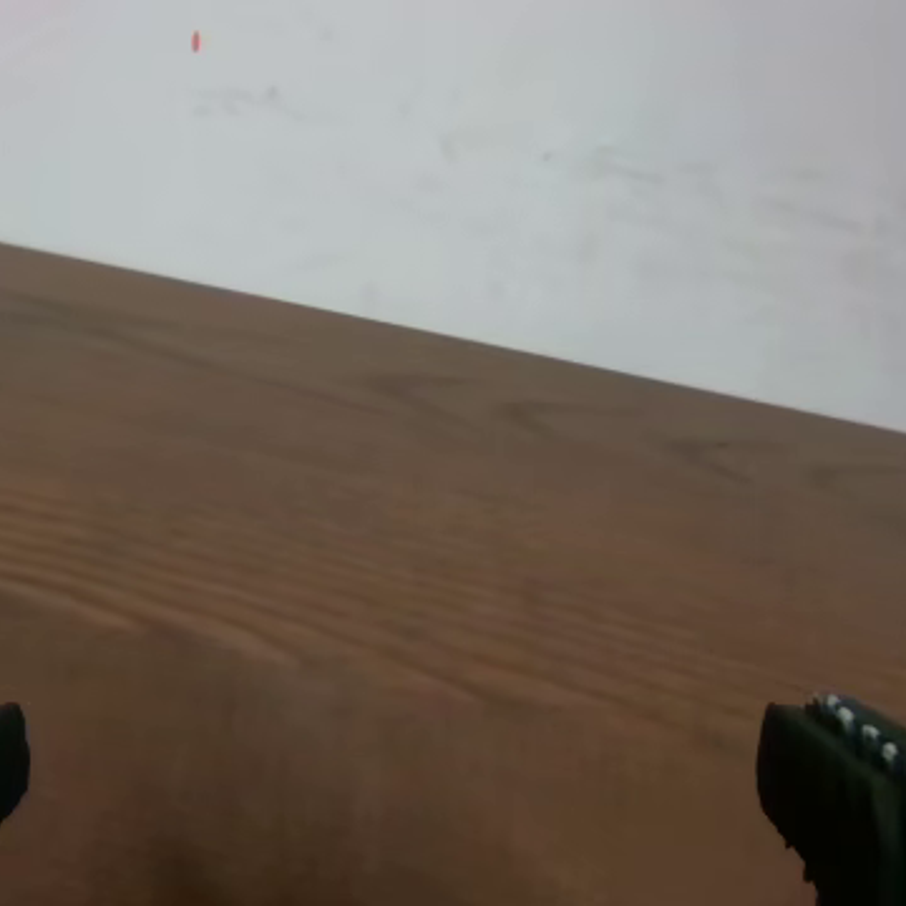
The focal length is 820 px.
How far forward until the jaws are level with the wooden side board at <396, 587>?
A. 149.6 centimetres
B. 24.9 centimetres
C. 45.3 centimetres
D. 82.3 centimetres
B

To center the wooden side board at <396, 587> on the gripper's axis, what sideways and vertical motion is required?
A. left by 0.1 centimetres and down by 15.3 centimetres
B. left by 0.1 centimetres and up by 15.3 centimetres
A

